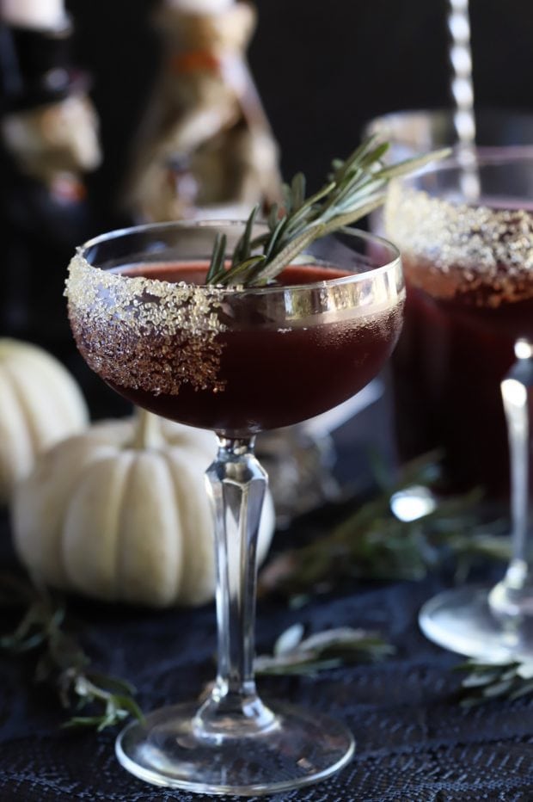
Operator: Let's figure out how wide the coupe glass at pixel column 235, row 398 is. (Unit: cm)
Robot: Around 7.7 centimetres
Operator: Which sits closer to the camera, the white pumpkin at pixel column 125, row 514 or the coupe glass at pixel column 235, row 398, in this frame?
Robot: The coupe glass
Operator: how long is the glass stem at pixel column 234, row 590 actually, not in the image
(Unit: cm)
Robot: Around 8.4 centimetres
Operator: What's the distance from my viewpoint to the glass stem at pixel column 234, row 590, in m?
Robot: Around 0.563 metres
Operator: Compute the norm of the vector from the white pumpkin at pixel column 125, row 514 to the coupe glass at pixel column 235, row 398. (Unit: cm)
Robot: Around 13.7 centimetres
